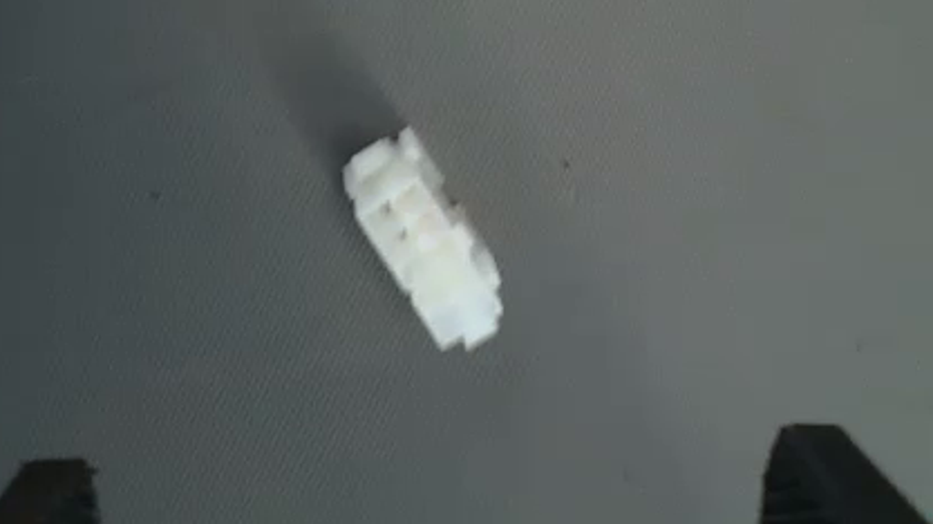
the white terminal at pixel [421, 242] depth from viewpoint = 19.1 cm.
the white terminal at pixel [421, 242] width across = 1.4 cm.
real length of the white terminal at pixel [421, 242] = 3.2 cm.
